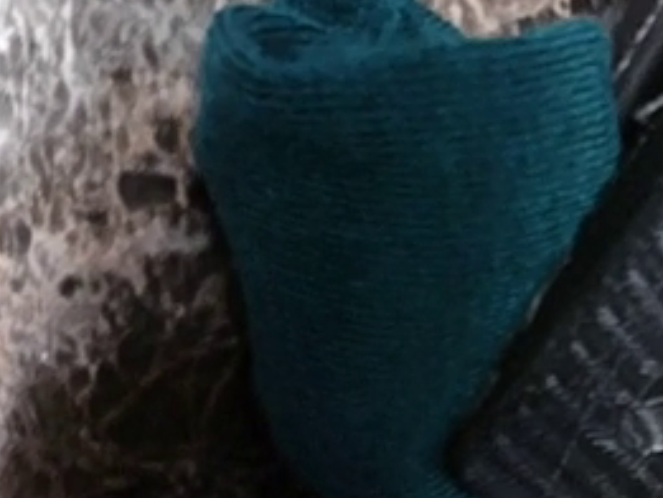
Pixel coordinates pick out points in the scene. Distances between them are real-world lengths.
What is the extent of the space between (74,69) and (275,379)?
3.5 cm

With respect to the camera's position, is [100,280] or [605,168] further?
[100,280]

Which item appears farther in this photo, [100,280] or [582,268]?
[100,280]

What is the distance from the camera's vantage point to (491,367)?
68 millimetres

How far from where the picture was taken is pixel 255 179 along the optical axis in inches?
2.74

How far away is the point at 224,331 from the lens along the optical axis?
0.089 metres

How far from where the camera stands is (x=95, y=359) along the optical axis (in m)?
0.085

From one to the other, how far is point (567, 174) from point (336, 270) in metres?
0.020

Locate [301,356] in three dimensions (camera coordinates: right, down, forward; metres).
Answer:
(-0.003, 0.009, 0.075)

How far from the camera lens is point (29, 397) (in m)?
0.083

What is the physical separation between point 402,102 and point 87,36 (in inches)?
1.40

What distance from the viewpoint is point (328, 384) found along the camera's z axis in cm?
7.5

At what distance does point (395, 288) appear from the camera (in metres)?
0.067

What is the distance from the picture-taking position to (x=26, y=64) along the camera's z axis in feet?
0.256

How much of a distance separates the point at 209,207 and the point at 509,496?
0.131ft

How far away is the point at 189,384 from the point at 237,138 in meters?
0.031

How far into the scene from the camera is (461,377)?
69 mm

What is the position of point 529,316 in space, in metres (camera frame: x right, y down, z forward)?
(0.015, 0.005, 0.065)

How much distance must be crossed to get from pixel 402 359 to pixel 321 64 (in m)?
0.024

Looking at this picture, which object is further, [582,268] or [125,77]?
[125,77]

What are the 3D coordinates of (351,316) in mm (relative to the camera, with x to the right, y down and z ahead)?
(2, 5, 70)
